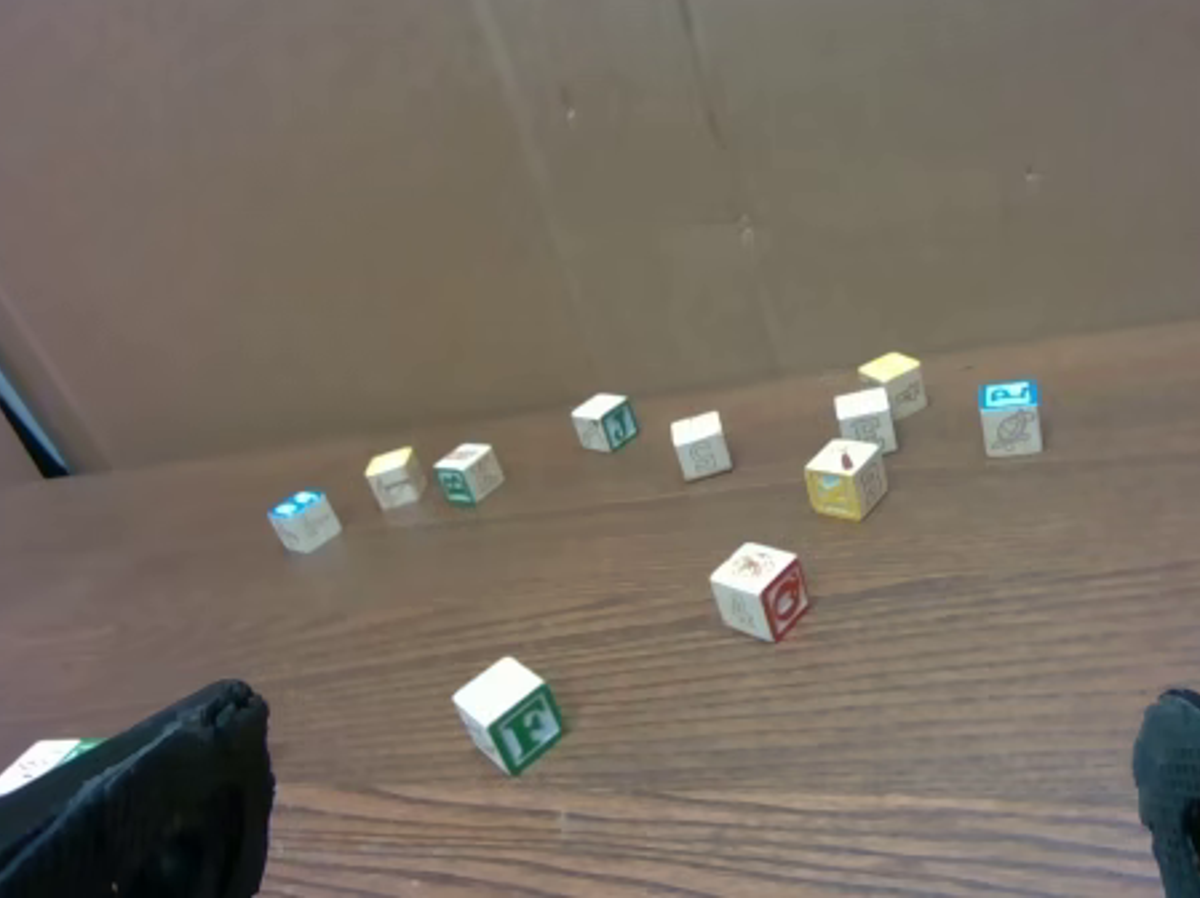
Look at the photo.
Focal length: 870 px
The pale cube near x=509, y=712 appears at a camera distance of 34.8 cm.
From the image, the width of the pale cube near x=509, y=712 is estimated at 3.5 cm.
